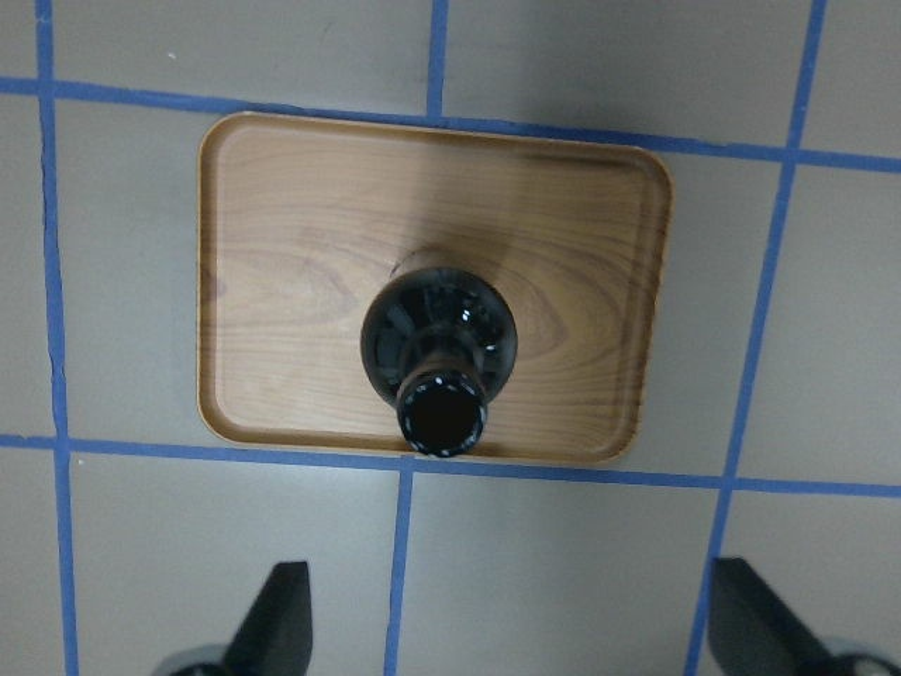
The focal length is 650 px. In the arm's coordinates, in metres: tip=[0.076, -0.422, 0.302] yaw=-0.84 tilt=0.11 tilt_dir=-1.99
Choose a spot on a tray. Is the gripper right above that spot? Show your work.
Tray: at (314, 204)
Going straight down, the gripper lands at: (477, 449)
Gap right in the image ≈ -0.089 m
Gap up in the image ≈ 0.089 m
Image right, in the arm's axes = (cos(yaw), sin(yaw)) = (cos(-0.84), sin(-0.84)) = (0.667, -0.745)
Image up, in the arm's axes = (-sin(yaw), cos(yaw)) = (0.745, 0.667)
Move = gap right × image right + gap up × image up = -0.089 × (0.667, -0.745) + 0.089 × (0.745, 0.667) = (0.007, 0.126) m
Target = tip + move = (0.076, -0.422) + (0.007, 0.126) = (0.083, -0.296) m
Distance to move = √(0.007² + 0.126²) = 0.126 m
Lined up (within 0.02 m)? 0.126 ≥ 0.02, so no
